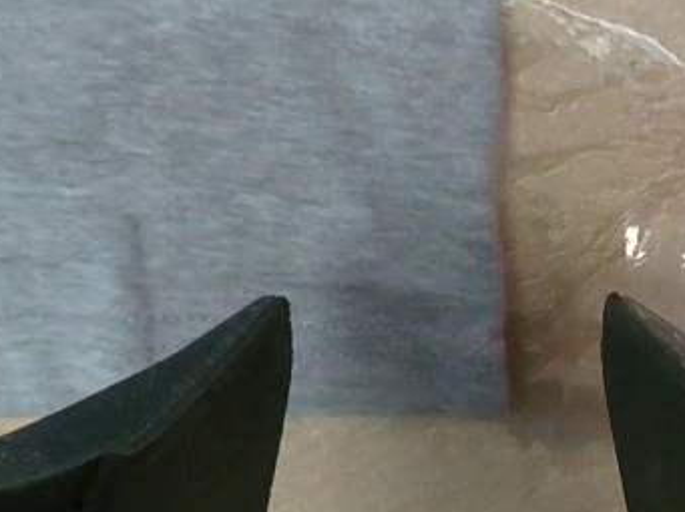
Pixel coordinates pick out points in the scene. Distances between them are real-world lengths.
What distance is there between the spot at pixel [217, 408] and the spot at pixel [21, 478]?
Answer: about 37 mm
How far does the spot at pixel [217, 408] lie from the point of view of this shot?
Answer: about 103 mm
The spot at pixel [21, 478] — depth?
Answer: about 68 mm
The spot at pixel [135, 163] — depth?
Answer: about 171 mm
How far away from the viewer does the spot at pixel [21, 179] sit?
Answer: about 176 mm
distance from camera to the spot at pixel [324, 498]?
Answer: about 189 mm
Distance between the spot at pixel [135, 163] and the spot at pixel [13, 31] please
Answer: about 35 mm
